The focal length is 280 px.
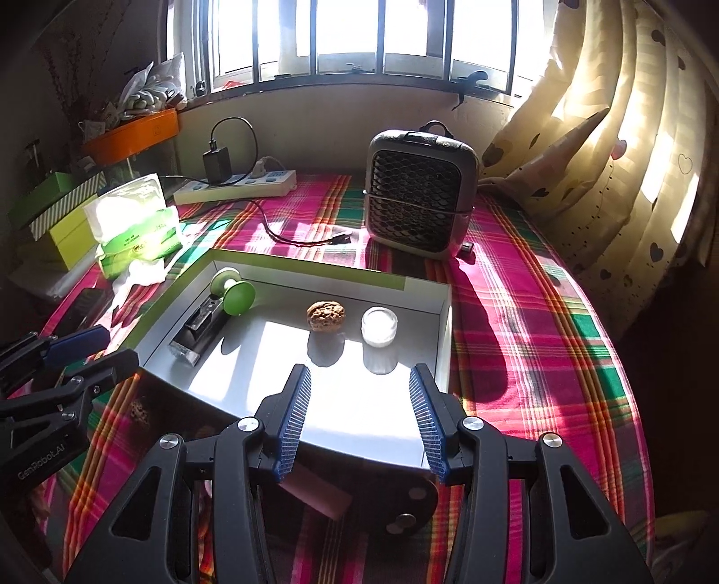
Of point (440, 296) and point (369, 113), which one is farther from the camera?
point (369, 113)

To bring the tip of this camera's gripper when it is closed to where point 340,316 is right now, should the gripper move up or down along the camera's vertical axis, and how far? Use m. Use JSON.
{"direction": "up", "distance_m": 0.025}

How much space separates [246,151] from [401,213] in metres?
0.49

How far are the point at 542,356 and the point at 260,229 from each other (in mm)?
361

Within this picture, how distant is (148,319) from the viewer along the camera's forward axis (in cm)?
19.2

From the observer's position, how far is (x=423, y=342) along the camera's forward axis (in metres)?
0.22

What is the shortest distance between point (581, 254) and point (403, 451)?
0.63 metres

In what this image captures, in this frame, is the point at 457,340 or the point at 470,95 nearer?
the point at 457,340

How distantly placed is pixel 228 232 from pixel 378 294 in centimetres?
24.4

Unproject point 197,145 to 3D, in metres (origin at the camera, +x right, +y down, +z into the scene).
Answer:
(-0.411, -0.401, 0.541)

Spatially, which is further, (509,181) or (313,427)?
(509,181)

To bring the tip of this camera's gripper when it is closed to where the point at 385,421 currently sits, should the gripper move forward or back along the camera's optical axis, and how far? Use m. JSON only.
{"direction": "forward", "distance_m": 0.040}

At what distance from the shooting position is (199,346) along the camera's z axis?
198mm

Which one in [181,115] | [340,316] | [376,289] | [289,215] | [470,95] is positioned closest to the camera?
[340,316]

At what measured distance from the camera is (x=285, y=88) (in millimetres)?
452

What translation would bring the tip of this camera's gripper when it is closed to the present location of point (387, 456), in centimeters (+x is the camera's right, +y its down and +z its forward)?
(1.8, 5.9, 2.2)

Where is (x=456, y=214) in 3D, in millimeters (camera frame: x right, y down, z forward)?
(97, -84, 247)

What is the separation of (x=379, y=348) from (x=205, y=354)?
144 mm

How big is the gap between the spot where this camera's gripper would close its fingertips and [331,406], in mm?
61

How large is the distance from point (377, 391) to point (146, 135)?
0.68 metres

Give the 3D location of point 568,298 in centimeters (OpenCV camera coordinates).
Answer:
(25.4, -0.4, 26.1)

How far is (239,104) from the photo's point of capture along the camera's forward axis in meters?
0.48

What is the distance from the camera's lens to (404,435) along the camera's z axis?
16.2 centimetres

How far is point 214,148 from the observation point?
42.0cm

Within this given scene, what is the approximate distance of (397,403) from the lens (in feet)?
0.59

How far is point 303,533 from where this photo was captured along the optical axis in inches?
4.53

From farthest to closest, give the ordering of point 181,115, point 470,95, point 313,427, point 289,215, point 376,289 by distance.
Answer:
point 181,115 > point 470,95 > point 289,215 > point 376,289 > point 313,427
